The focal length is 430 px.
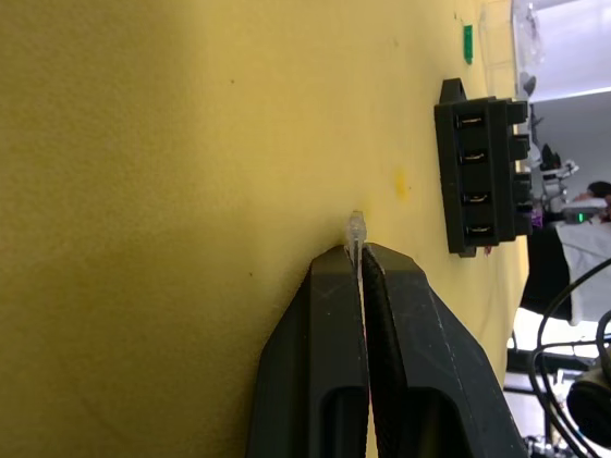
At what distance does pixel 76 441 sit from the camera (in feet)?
0.182

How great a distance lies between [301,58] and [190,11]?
3.2 cm

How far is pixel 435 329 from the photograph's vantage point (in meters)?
0.065

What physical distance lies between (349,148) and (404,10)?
0.290 ft

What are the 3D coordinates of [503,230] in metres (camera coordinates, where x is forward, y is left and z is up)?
(0.198, -0.094, 0.000)

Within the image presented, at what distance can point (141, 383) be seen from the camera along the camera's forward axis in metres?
0.062

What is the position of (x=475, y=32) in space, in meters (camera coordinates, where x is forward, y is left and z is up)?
(0.302, -0.124, 0.144)

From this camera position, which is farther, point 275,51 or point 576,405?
point 576,405

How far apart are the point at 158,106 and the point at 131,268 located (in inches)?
0.97

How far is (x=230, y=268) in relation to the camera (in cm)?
7.4

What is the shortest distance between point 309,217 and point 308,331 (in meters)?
0.032

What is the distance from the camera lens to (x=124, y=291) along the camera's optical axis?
6.1 centimetres

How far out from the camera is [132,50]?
0.061m

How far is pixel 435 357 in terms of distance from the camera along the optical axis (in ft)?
0.199

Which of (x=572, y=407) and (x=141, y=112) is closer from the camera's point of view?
(x=141, y=112)

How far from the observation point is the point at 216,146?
0.073m

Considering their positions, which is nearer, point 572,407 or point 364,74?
point 364,74
